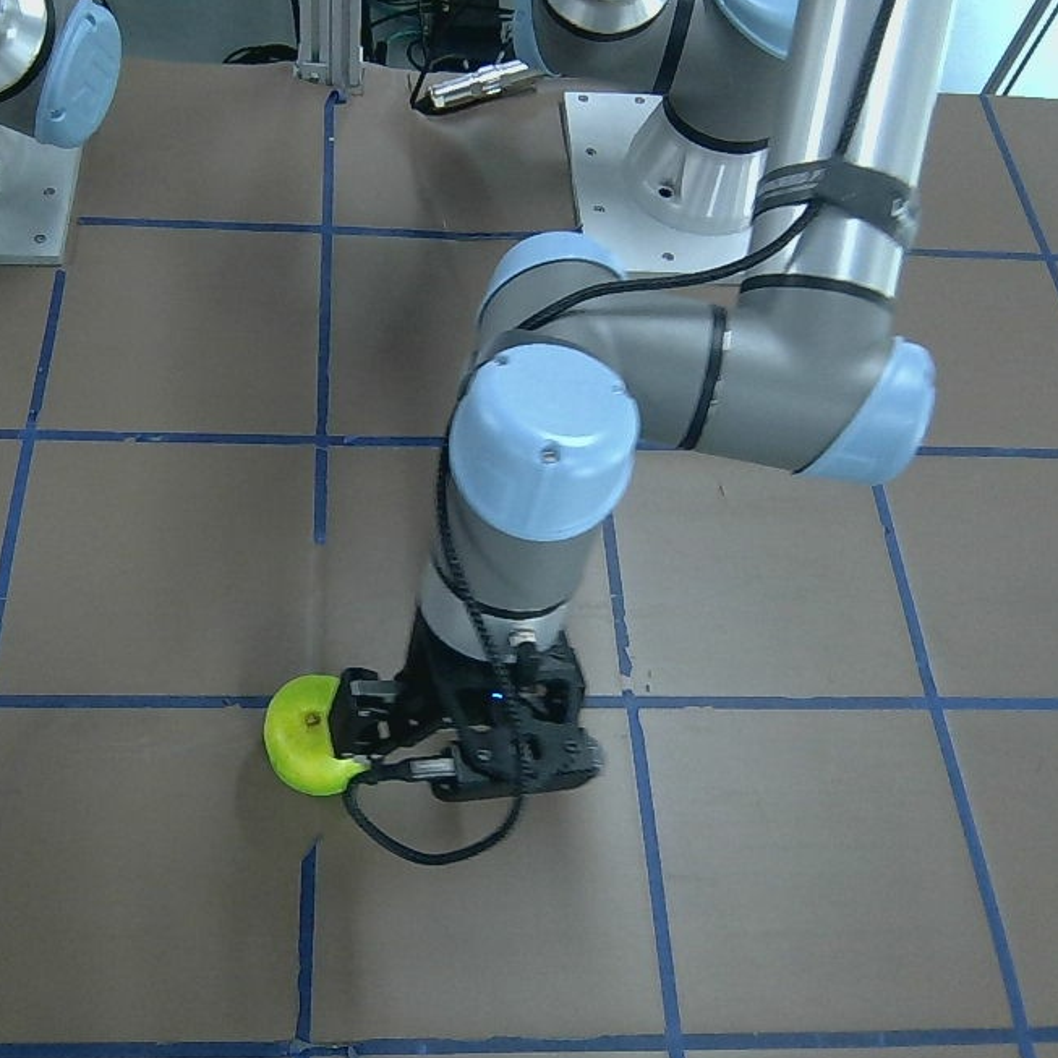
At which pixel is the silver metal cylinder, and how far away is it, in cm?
(485, 81), 117.8 cm
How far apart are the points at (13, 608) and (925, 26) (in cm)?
71.7
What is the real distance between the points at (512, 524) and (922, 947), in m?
0.524
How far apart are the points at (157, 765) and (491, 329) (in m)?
0.445
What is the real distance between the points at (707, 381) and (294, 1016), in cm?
49.1
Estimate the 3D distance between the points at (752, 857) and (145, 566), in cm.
51.1
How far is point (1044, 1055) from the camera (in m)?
0.753
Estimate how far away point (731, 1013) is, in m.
0.759
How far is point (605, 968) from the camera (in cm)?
76.8
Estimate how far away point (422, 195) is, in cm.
111.9
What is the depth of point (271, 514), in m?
0.937
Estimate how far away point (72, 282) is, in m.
1.044
